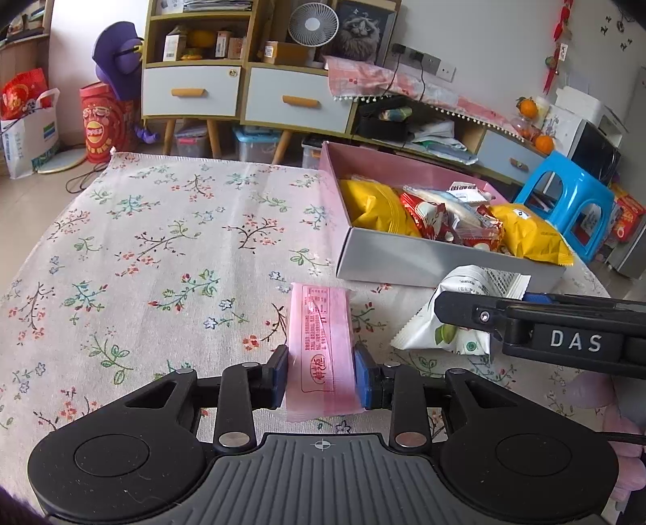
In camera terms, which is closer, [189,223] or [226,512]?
[226,512]

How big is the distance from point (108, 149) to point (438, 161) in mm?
1374

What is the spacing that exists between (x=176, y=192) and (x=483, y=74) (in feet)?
4.808

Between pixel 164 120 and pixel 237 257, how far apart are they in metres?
1.055

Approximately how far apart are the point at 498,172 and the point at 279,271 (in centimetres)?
127.2

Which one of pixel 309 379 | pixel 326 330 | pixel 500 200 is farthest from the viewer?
pixel 500 200

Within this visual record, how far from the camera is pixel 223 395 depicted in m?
0.079

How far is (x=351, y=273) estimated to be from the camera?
0.228 metres

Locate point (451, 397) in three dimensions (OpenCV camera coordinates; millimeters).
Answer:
(40, 37, 82)

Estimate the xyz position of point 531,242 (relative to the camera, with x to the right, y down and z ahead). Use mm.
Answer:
(196, -35, 235)

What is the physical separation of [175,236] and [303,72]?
0.878 meters

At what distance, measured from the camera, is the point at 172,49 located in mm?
718

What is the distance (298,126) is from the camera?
96.7cm

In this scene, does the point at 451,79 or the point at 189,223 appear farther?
the point at 451,79

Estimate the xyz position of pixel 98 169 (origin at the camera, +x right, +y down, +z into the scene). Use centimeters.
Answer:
(-92.4, -45.0, 91.8)

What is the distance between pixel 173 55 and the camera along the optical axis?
0.736m

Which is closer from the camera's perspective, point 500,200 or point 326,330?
point 326,330

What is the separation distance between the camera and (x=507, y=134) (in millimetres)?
985

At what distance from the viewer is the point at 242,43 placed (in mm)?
816

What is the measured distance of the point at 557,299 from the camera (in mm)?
153

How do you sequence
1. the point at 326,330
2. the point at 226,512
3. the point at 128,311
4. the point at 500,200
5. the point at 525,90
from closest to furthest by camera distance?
the point at 226,512 < the point at 326,330 < the point at 128,311 < the point at 500,200 < the point at 525,90

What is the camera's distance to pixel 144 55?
2.271 ft

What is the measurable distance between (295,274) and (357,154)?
0.667 feet
